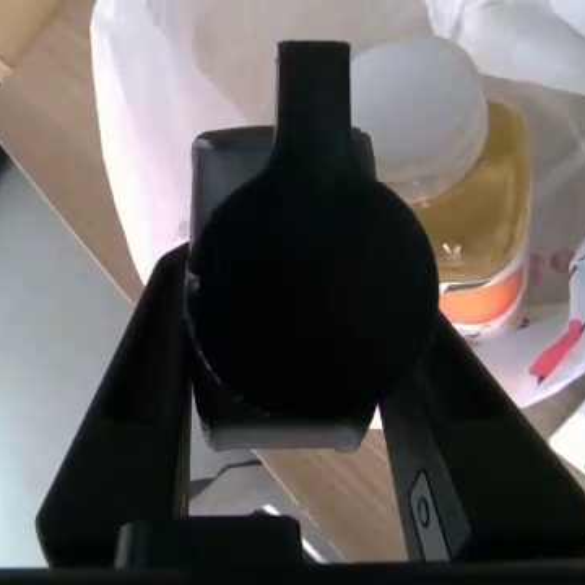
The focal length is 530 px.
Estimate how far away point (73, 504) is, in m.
0.07
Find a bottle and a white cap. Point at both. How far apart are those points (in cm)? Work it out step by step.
Bottle: at (449, 137), depth ≈ 12.8 cm
White cap: at (416, 95), depth ≈ 12.9 cm
Difference across the image ≈ 1.3 cm
Depth difference = 12.9 - 12.8 = 0.1 cm
Total distance = √(difference across the image² + depth difference²) = √(1.3² + 0.1²) = 1.3 cm
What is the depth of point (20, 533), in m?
1.27
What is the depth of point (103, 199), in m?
0.43
